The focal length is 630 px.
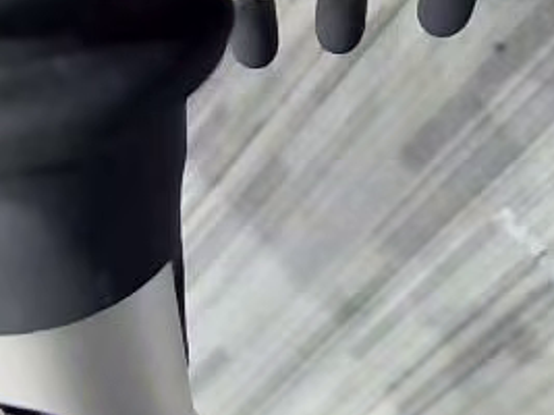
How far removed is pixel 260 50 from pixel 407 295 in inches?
20.84

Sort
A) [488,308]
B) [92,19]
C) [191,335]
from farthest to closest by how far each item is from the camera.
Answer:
[191,335]
[488,308]
[92,19]

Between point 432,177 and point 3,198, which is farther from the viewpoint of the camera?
point 432,177

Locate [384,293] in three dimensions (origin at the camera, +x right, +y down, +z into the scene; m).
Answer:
(0.116, 0.092, 0.677)

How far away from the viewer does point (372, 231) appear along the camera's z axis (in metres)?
0.67

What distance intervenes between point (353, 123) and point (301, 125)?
0.06 m

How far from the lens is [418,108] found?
0.62m

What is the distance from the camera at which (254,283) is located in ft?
2.51

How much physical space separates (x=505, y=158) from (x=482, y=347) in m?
0.19

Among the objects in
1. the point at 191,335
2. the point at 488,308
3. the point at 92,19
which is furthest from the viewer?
the point at 191,335

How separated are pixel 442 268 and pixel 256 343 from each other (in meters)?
0.26

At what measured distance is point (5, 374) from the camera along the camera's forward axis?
6.7 cm

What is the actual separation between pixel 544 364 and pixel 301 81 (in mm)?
382

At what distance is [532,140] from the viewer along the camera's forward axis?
0.57 m

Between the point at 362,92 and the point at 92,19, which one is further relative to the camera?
the point at 362,92

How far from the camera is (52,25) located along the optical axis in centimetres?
5.0

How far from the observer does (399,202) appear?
652 millimetres

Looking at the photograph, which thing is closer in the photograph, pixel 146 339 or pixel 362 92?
pixel 146 339

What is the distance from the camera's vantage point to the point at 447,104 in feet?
2.00

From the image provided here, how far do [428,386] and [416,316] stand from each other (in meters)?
0.07

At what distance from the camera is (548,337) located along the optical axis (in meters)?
0.59

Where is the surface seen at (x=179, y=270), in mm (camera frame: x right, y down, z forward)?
(-12, 8, 82)

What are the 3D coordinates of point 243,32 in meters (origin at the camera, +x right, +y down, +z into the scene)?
(-0.009, -0.047, 0.165)
